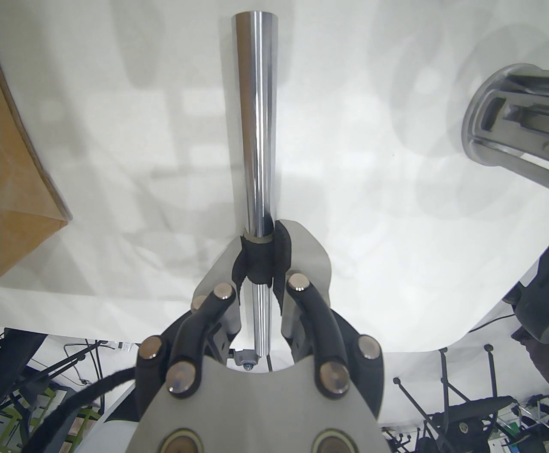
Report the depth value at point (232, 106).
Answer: Point (232, 106) appears at a camera distance of 8.9 cm.
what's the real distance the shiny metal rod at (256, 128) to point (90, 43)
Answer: A string stretched from the shiny metal rod at (256, 128) to point (90, 43) would measure 7.6 cm.
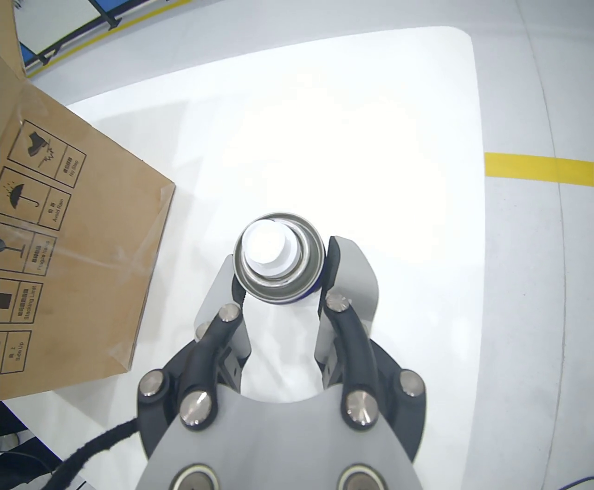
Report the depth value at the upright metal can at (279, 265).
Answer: The upright metal can at (279, 265) appears at a camera distance of 9.4 cm.
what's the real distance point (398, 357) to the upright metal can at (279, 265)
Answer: A string stretched from point (398, 357) to the upright metal can at (279, 265) would measure 14.2 cm.
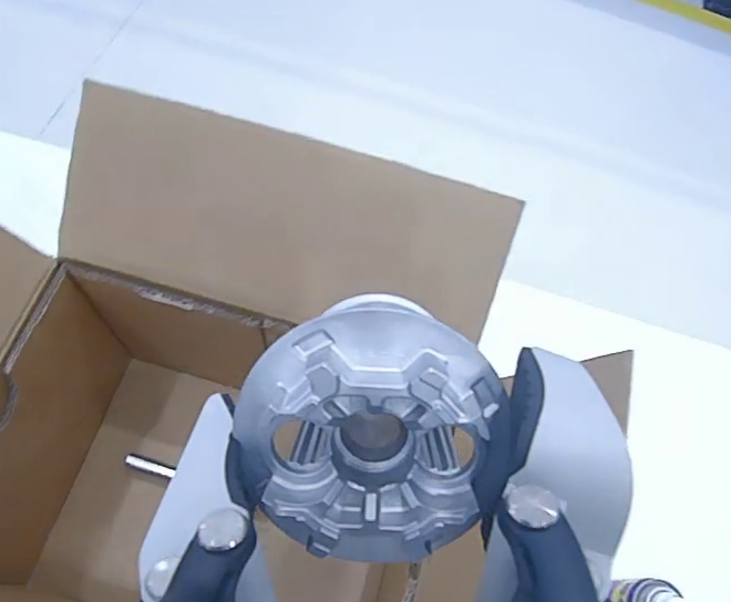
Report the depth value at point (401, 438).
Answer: Point (401, 438) appears at a camera distance of 11.2 cm.
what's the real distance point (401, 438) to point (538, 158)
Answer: A string stretched from point (401, 438) to point (538, 158) would measure 155.9 cm.
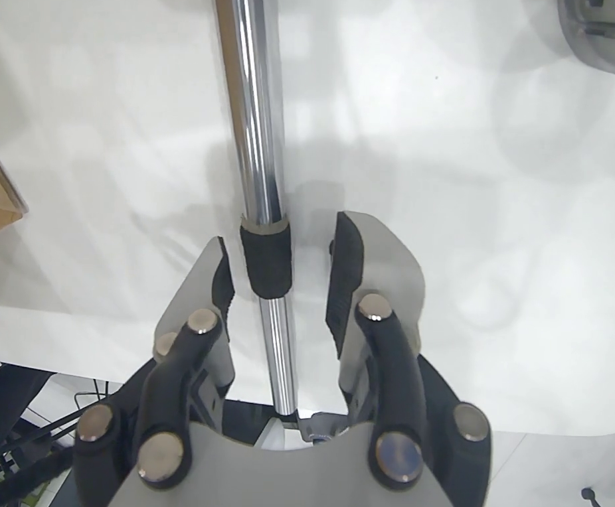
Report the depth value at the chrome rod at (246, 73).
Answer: The chrome rod at (246, 73) appears at a camera distance of 8.8 cm.
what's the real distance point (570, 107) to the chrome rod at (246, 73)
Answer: A string stretched from point (570, 107) to the chrome rod at (246, 73) would measure 9.9 cm.
